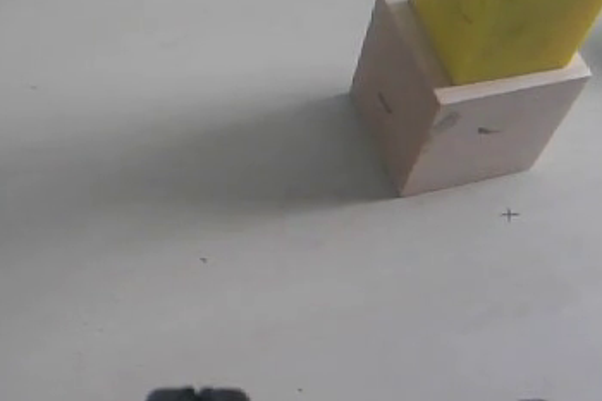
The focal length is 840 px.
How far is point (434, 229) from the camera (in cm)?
45.2
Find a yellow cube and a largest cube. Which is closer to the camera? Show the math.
Yellow cube: at (496, 28), depth ≈ 37.4 cm
Largest cube: at (446, 135), depth ≈ 42.1 cm
Compare the depths: 37.4 < 42.1
Answer: yellow cube
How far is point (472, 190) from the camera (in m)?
0.467
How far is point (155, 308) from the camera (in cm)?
42.3
